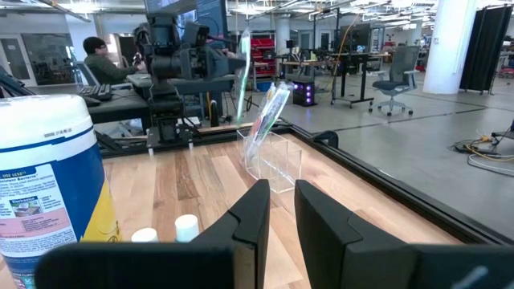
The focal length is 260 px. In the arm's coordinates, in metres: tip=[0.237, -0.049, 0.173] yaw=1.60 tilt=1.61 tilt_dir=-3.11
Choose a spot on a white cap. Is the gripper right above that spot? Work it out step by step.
White cap: pixel (186, 221)
Spot straight below the gripper: below the image
Offset right in the image ~ -0.085 m
Offset up in the image ~ 0.127 m
Image right, in the arm's axes = (cos(yaw), sin(yaw)) = (cos(1.60), sin(1.60)) = (-0.029, 1.000)
Image up, in the arm's axes = (-sin(yaw), cos(yaw)) = (-1.000, -0.029)
Move = offset right * image right + offset up * image up = -0.085 * (-0.029, 1.000) + 0.127 * (-1.000, -0.029) = (-0.125, -0.089) m
Goal = tip + move = (0.237, -0.049) + (-0.125, -0.089) = (0.112, -0.138) m
Length of the move = sqrt((-0.125)**2 + (-0.089)**2) = 0.153 m
Lined up (within 0.02 m)? 0.153 >= 0.02, so no
